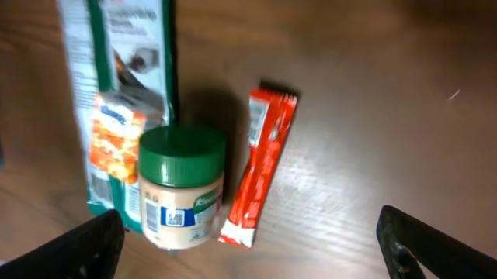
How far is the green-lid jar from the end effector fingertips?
Approx. 92 mm.
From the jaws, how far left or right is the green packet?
Left 107 mm.
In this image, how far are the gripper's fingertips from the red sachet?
Approx. 102 mm.
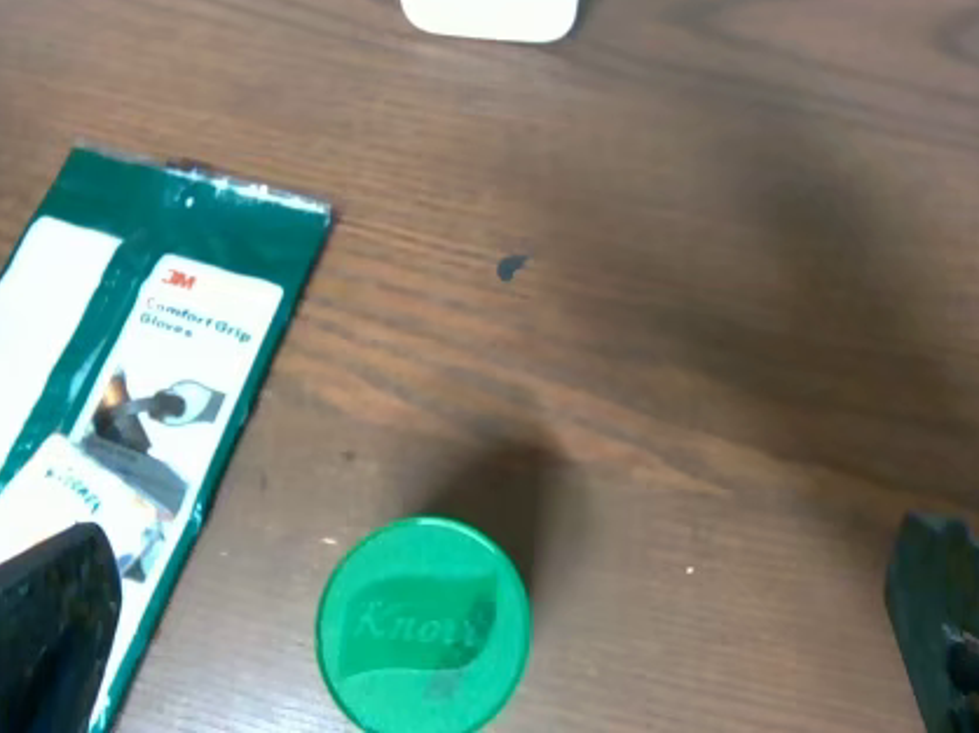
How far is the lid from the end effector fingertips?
Approx. 146 mm.
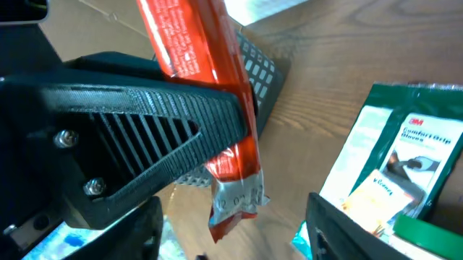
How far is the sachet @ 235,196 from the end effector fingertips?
Approx. 8 mm.
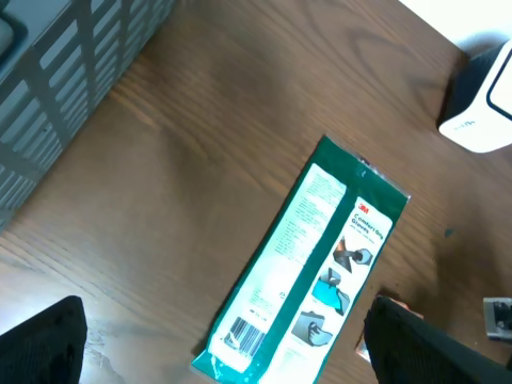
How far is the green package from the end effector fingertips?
Approx. 318 mm.
